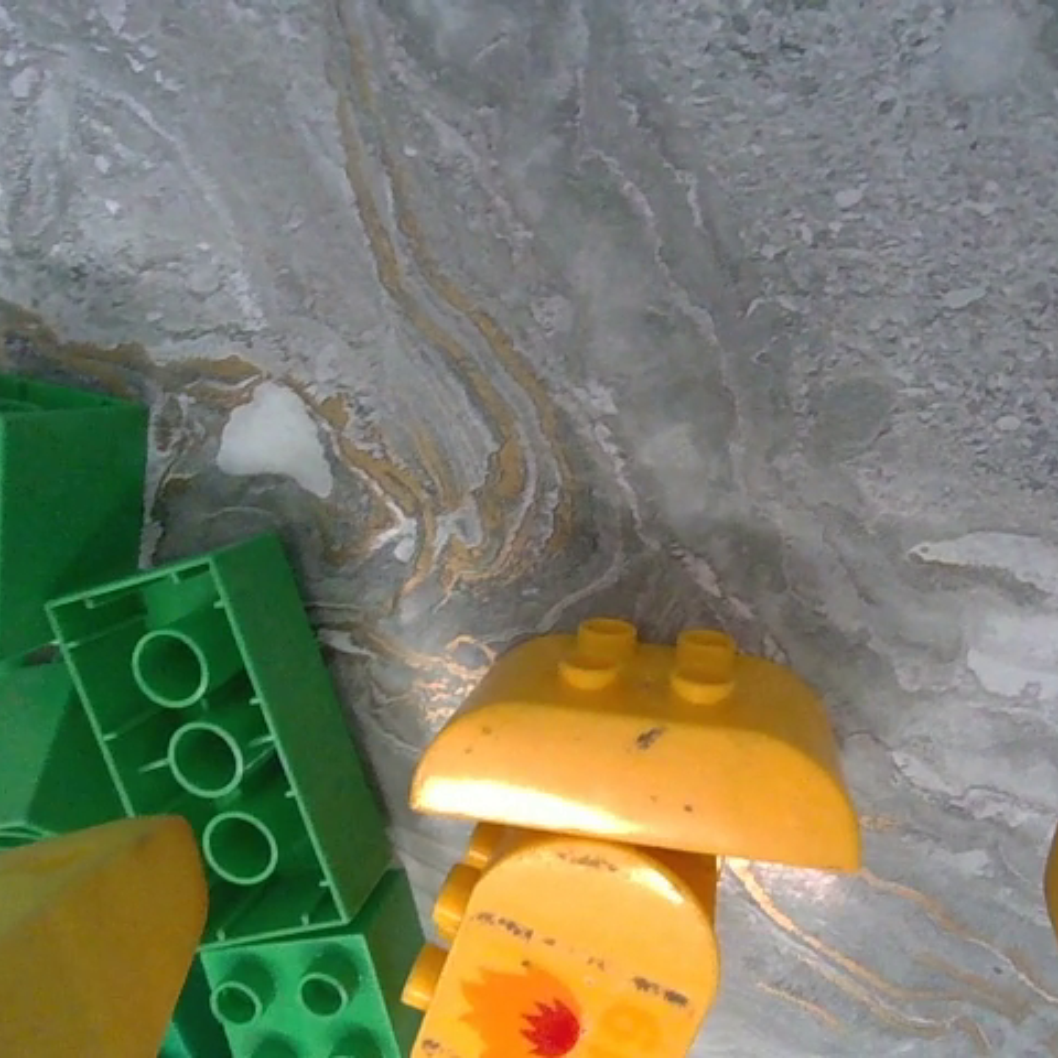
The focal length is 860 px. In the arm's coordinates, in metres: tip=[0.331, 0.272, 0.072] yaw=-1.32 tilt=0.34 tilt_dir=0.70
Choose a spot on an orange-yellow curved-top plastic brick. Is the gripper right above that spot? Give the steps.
Orange-yellow curved-top plastic brick: at (638, 761)
Where the gripper would land: (650, 774)
Gap right in the picture ≈ -0.002 m
Gap up in the picture ≈ 0.001 m
Picture right, in the arm's axes = (cos(yaw), sin(yaw)) = (cos(-1.32), sin(-1.32)) = (0.248, -0.969)
Picture up, in the arm's axes = (-sin(yaw), cos(yaw)) = (0.969, 0.248)
Move = gap right · picture right + gap up · picture up = -0.002 · (0.248, -0.969) + 0.001 · (0.969, 0.248) = (0.000, 0.002) m
Target = tip + move = (0.331, 0.272) + (0.000, 0.002) = (0.331, 0.274) m
Length of the move = √(0.000² + 0.002²) = 0.002 m
Lined up (within 0.02 m)? 0.002 < 0.02, so yes
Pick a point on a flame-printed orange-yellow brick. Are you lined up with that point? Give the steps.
Flame-printed orange-yellow brick: at (567, 981)
Where the gripper would land: (650, 774)
Gap right in the picture ≈ -0.014 m
Gap up in the picture ≈ -0.034 m
Picture right, in the arm's axes = (cos(yaw), sin(yaw)) = (cos(-1.32), sin(-1.32)) = (0.248, -0.969)
Picture up, in the arm's axes = (-sin(yaw), cos(yaw)) = (0.969, 0.248)
Move = gap right · picture right + gap up · picture up = -0.014 · (0.248, -0.969) + (-0.034) · (0.969, 0.248) = (-0.036, 0.005) m
Target = tip + move = (0.331, 0.272) + (-0.036, 0.005) = (0.295, 0.277) m
Length of the move = √((-0.036)² + 0.005²) = 0.036 m
Lined up (within 0.02 m)? 0.036 ≥ 0.02, so no
